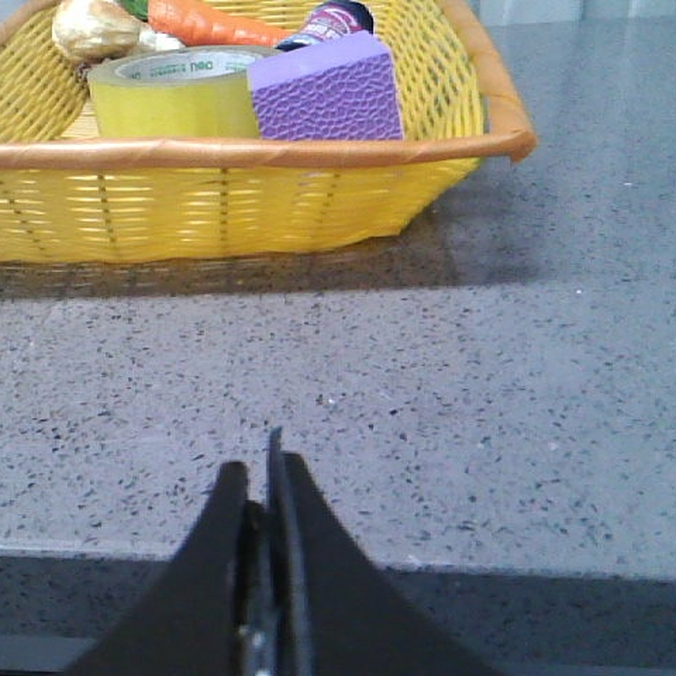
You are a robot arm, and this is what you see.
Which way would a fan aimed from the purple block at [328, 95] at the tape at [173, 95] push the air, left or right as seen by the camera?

left

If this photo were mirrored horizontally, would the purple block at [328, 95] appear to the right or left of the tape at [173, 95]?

left

